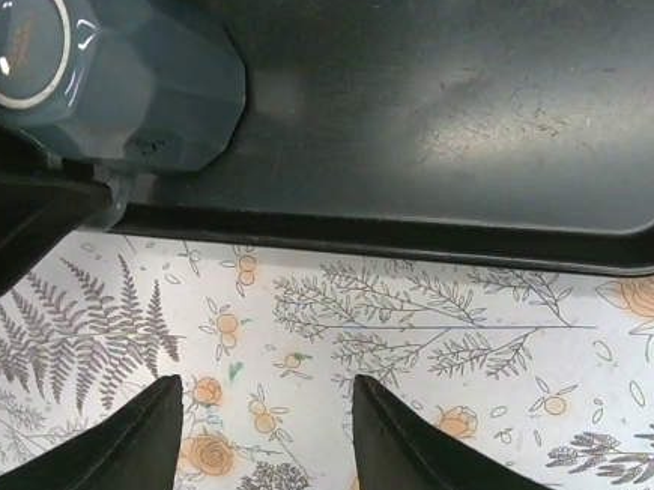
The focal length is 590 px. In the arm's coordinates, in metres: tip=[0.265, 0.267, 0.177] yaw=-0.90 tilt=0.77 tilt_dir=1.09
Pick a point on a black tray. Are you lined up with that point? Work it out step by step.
Black tray: at (466, 98)
Going straight down, the gripper lands at: (389, 296)
Offset right in the picture ≈ 0.032 m
Offset up in the picture ≈ 0.093 m
Picture right, in the arm's axes = (cos(yaw), sin(yaw)) = (cos(-0.90), sin(-0.90)) = (0.622, -0.783)
Picture up, in the arm's axes = (-sin(yaw), cos(yaw)) = (0.783, 0.622)
Move = offset right · picture right + offset up · picture up = 0.032 · (0.622, -0.783) + 0.093 · (0.783, 0.622) = (0.093, 0.033) m
Target = tip + move = (0.265, 0.267) + (0.093, 0.033) = (0.358, 0.300) m
Length of the move = √(0.093² + 0.033²) = 0.099 m
Lined up (within 0.02 m)? 0.099 ≥ 0.02, so no
